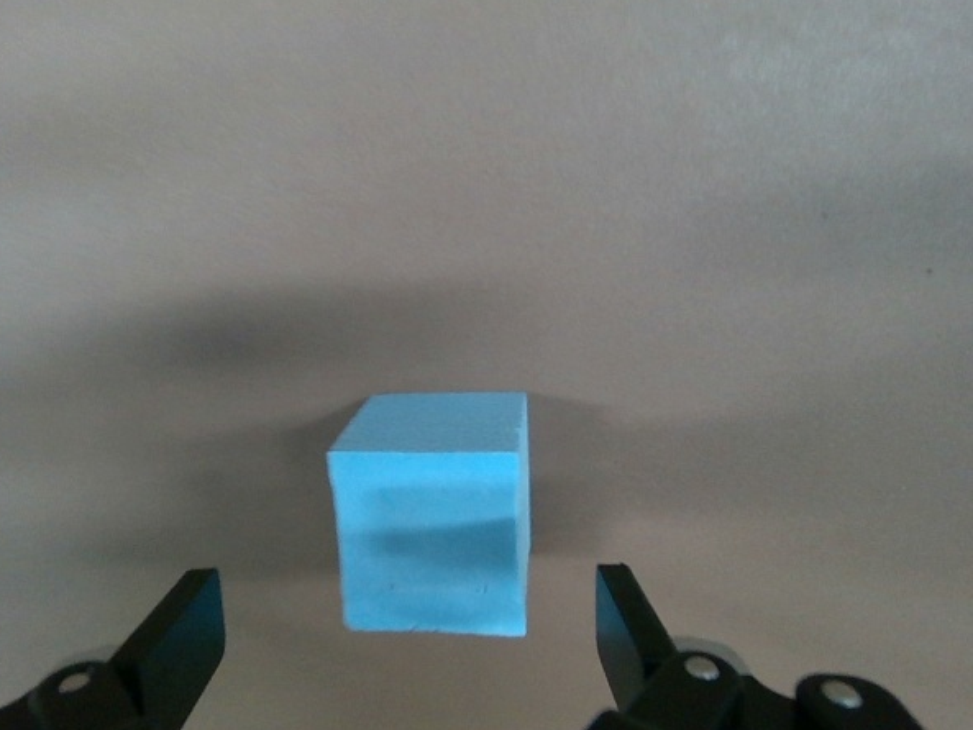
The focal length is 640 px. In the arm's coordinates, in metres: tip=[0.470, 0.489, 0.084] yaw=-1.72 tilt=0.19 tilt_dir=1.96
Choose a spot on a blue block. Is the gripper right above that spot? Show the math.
Blue block: at (432, 515)
Where the gripper would land: (420, 550)
Error right in the picture ≈ 0.003 m
Error up in the picture ≈ 0.011 m
Picture right, in the arm's axes = (cos(yaw), sin(yaw)) = (cos(-1.72), sin(-1.72)) = (-0.149, -0.989)
Picture up, in the arm's axes = (-sin(yaw), cos(yaw)) = (0.989, -0.149)
Move = error right * picture right + error up * picture up = 0.003 * (-0.149, -0.989) + 0.011 * (0.989, -0.149) = (0.010, -0.005) m
New position = tip + move = (0.470, 0.489) + (0.010, -0.005) = (0.480, 0.484) m
Distance to move = sqrt(0.010^2 + (-0.005)^2) = 0.011 m
Lined up (within 0.02 m)? 0.011 < 0.02, so yes
